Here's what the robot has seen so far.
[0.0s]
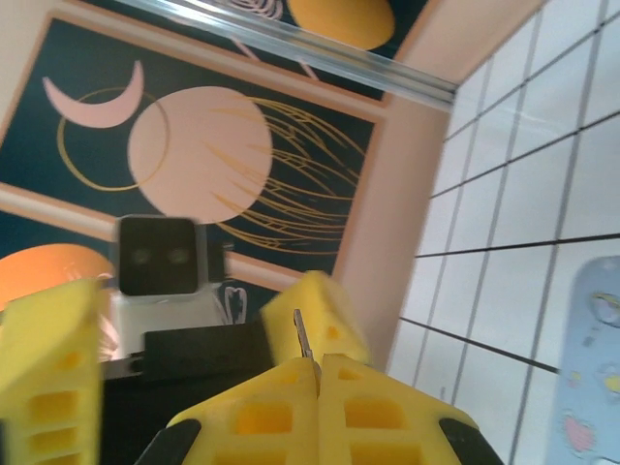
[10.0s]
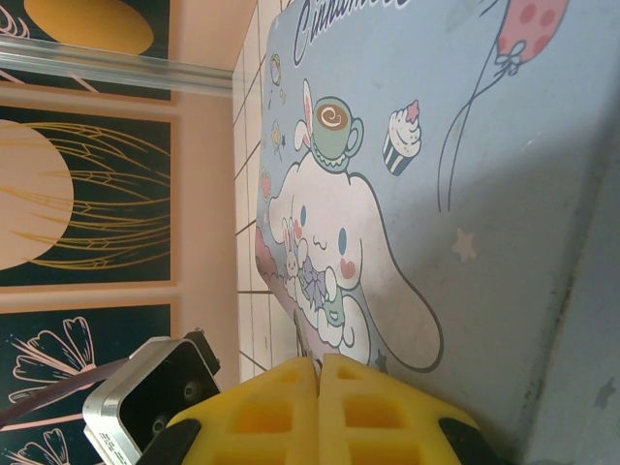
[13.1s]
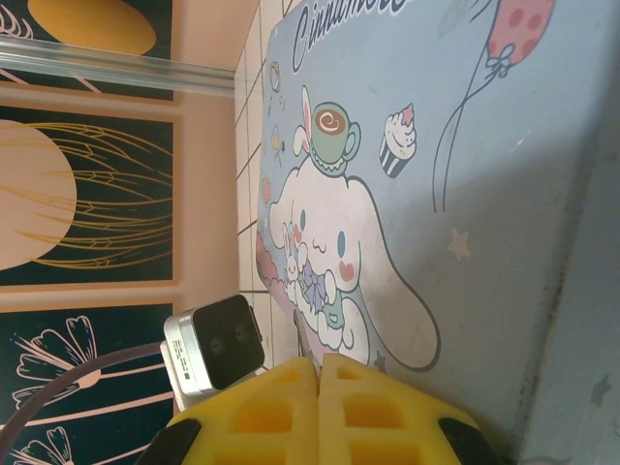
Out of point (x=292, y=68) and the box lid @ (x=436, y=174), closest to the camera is the box lid @ (x=436, y=174).
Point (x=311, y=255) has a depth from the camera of 13.5 cm.
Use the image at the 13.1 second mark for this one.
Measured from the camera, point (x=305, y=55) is 13.3 cm away.
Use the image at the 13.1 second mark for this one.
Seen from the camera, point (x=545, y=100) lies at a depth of 5.4 cm.
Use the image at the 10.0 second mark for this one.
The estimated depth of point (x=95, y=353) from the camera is 64.7 cm.
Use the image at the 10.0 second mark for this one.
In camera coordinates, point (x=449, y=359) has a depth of 7.6 cm.
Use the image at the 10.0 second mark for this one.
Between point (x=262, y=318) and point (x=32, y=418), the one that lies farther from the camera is point (x=32, y=418).
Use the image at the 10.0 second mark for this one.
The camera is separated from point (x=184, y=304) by 70.7 cm.
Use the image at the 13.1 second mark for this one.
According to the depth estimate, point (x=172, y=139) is 74.2 cm from the camera.
